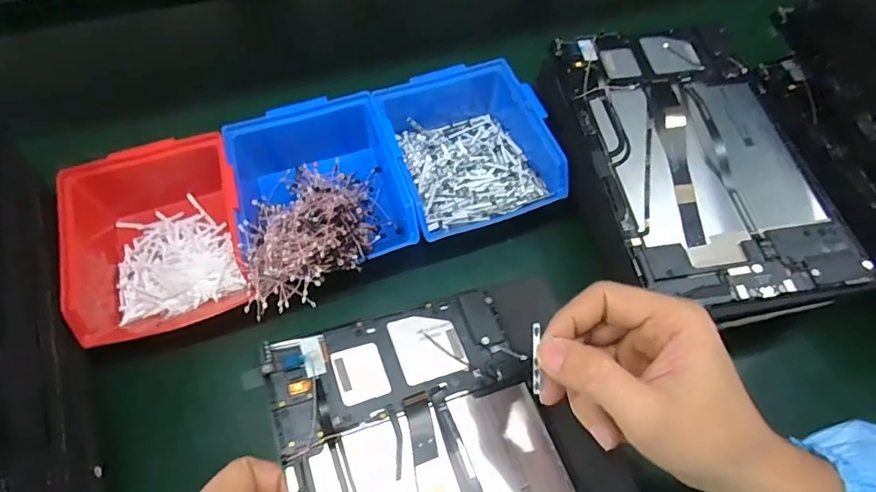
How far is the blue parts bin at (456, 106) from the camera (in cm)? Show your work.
Endpoints: (447, 68), (502, 221)
Real size ~ 13.8 cm
Size in pixels = sqrt((502 - 447)**2 + (221 - 68)**2) = 163 px
Focal length ~ 490 px
Distance = focal length * real size / size in pixels = 490 * 13.8 / 163 = 41.5 cm
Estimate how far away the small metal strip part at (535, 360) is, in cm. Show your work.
Endpoints: (536, 321), (536, 395)
Real size ~ 3.8 cm
Size in pixels = 395 - 321 = 74 px
Distance = focal length * real size / size in pixels = 490 * 3.8 / 74 = 25.2 cm
